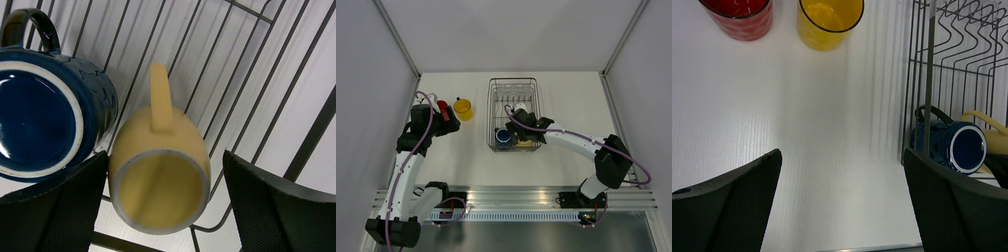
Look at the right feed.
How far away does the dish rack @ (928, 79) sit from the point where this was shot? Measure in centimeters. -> roughly 28 cm
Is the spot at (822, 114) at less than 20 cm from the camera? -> no
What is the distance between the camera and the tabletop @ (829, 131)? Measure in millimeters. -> roughly 352 mm
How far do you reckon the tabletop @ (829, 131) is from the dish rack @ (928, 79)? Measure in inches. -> roughly 7 in
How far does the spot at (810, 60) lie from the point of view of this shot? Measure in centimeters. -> roughly 34 cm
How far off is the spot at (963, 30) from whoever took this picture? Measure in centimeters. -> roughly 43 cm
